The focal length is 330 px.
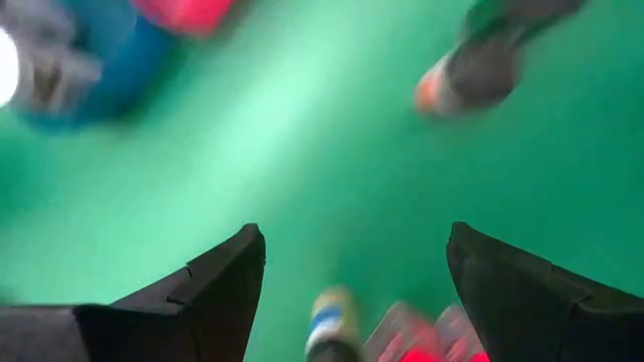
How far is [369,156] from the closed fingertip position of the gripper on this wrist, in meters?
0.215

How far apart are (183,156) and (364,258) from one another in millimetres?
211

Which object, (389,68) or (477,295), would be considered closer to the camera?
(477,295)

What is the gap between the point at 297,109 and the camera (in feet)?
1.024

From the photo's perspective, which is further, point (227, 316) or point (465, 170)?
point (465, 170)

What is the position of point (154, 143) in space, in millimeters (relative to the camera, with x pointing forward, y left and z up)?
(325, 171, 41)

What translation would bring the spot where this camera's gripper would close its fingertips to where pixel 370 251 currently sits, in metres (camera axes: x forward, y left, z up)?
(0.224, -0.037, -0.050)

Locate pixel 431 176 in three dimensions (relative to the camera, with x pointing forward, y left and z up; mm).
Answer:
(317, -103, 8)

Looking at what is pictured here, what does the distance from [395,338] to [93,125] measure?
35.7 cm

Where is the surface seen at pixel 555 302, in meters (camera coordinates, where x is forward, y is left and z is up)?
(0.061, -0.043, -0.022)

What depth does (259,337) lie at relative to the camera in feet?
1.173

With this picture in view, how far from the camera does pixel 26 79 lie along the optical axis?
256 millimetres

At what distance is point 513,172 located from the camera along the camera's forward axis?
0.312 metres

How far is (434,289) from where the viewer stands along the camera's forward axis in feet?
1.108

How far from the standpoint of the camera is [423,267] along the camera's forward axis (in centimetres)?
33.4

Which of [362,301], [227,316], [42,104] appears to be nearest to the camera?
[227,316]

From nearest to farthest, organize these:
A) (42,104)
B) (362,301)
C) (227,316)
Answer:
1. (227,316)
2. (42,104)
3. (362,301)

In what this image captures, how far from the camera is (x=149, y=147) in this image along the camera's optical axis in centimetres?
32.6

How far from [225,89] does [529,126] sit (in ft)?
0.953

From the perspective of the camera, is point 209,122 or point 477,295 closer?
point 477,295

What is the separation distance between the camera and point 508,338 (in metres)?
0.075

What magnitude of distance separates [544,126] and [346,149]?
18.7 centimetres

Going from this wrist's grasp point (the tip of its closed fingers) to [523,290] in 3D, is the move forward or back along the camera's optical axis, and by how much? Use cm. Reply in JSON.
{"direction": "back", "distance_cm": 4.1}

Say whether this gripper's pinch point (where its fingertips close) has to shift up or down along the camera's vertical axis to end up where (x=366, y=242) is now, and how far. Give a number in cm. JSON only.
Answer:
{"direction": "down", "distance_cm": 4.1}

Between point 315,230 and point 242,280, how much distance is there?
0.252 meters

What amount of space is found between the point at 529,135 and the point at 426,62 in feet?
0.394

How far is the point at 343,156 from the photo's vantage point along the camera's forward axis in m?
0.318
